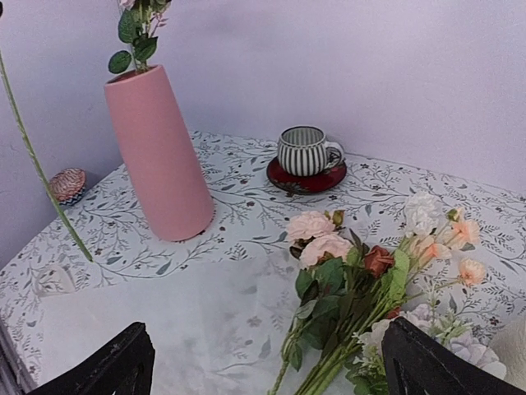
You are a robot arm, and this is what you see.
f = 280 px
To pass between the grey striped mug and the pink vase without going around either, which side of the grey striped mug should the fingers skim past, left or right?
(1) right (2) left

(2) left

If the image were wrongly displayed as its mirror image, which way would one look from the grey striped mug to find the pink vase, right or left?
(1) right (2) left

(1) right

